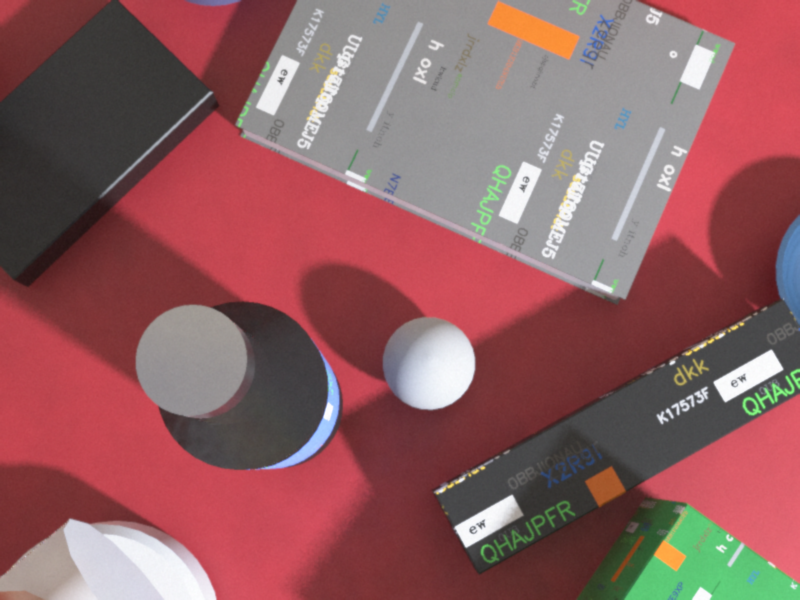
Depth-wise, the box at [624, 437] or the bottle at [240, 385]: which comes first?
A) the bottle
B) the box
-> A
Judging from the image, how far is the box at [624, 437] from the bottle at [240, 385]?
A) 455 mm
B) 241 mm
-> B
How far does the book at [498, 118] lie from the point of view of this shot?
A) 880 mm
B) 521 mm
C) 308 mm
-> B
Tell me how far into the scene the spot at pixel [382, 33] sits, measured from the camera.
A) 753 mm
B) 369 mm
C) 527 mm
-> C
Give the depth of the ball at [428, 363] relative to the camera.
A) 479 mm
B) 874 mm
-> A
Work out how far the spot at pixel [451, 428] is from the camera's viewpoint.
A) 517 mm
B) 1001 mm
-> A
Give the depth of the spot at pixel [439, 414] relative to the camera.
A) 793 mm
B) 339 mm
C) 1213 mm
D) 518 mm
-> D
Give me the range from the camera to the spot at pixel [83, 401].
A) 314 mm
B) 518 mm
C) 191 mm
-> B
